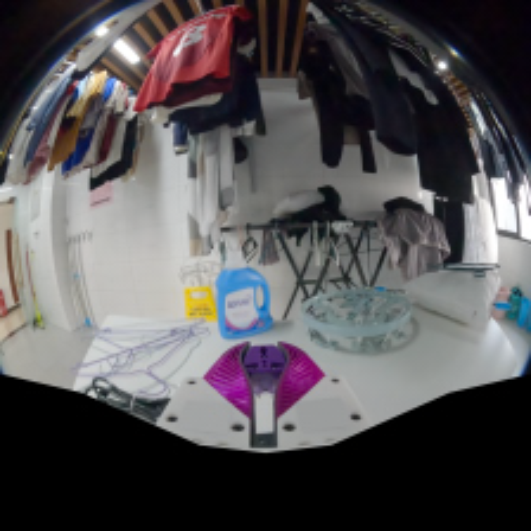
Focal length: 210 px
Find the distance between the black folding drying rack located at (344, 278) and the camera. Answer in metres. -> 1.629
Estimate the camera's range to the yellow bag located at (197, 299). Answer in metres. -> 1.475
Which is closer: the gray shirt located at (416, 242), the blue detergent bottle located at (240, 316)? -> blue detergent bottle
